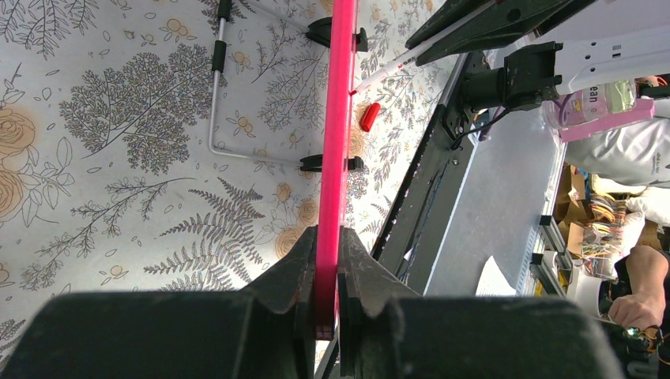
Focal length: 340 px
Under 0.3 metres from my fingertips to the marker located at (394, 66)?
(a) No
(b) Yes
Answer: b
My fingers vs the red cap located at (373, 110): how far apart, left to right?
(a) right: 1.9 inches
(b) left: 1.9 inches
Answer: a
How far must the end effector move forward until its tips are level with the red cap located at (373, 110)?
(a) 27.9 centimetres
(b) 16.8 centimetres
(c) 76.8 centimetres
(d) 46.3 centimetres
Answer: a
